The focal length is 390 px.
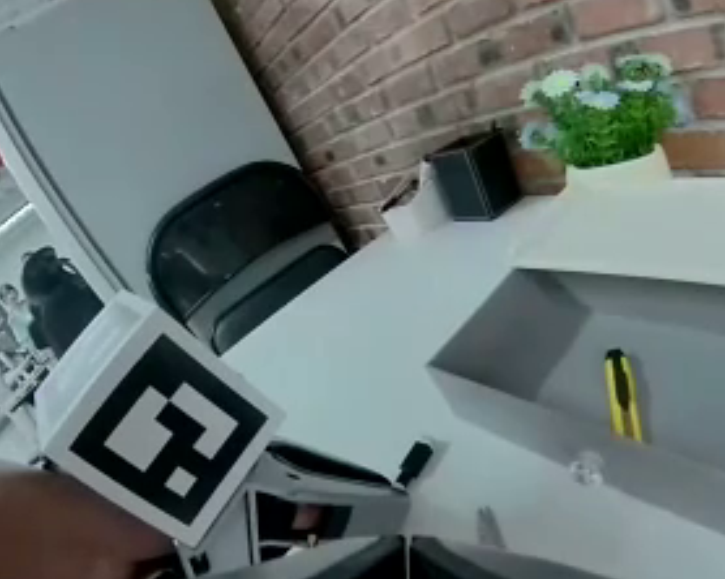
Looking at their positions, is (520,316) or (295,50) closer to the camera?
(520,316)

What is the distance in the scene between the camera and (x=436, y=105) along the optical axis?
65.4 cm

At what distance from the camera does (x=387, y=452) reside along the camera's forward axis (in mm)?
284

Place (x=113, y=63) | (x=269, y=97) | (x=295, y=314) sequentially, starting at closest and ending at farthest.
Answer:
(x=295, y=314), (x=113, y=63), (x=269, y=97)

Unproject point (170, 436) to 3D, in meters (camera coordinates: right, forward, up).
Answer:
(-0.068, 0.126, -0.049)

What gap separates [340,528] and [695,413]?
214mm

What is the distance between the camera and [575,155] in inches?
15.67

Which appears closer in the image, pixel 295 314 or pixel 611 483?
pixel 611 483

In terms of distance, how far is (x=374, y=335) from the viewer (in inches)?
17.76

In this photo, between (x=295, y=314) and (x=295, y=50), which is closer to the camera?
(x=295, y=314)

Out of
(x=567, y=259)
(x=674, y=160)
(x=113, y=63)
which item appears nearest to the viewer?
(x=567, y=259)

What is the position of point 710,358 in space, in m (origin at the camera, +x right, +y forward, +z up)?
(0.223, 0.194, -0.038)

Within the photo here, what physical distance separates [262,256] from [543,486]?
0.781 meters

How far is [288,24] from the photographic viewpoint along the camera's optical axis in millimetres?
807

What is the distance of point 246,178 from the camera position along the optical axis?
0.862m

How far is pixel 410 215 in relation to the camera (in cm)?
64.9

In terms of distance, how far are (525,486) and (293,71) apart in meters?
0.979

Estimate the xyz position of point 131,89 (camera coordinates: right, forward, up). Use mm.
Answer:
(-490, 762, 429)

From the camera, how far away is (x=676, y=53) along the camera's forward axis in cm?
32.9

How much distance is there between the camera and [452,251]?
1.800ft

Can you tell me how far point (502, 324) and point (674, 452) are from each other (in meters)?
0.149

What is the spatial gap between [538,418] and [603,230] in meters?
0.165

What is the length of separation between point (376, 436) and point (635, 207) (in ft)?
0.923
